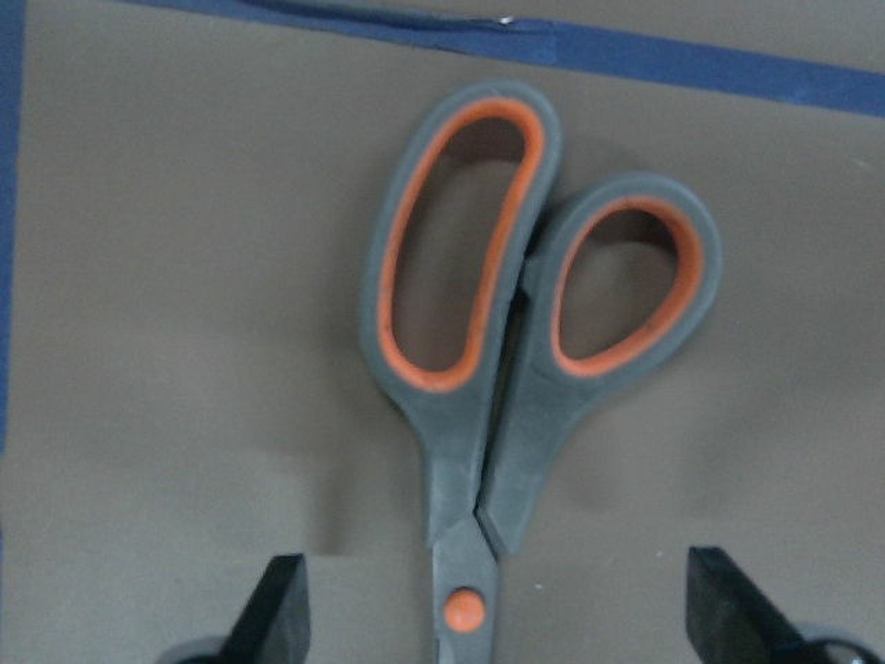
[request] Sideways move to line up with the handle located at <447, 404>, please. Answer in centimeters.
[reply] 1.1 cm to the left
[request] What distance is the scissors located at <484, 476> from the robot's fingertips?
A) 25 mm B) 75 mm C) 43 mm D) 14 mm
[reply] A)
